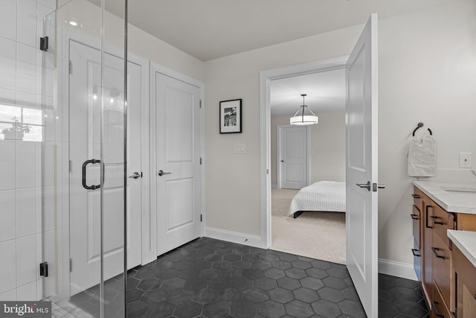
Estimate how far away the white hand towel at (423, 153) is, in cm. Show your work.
Edges: (422, 135), (422, 177)
True size ≈ 36.7 cm
Apparent size = 177 - 135 = 42 px
Focal length ≈ 240 px
Depth = focal length * true size / apparent size = 240 * 36.7 / 42 = 209.7 cm
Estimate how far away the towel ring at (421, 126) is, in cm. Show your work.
Edges: (411, 133), (432, 133)
True size ≈ 18.6 cm
Apparent size = 432 - 411 = 21 px
Depth = focal length * true size / apparent size = 240 * 18.6 / 21 = 212.6 cm
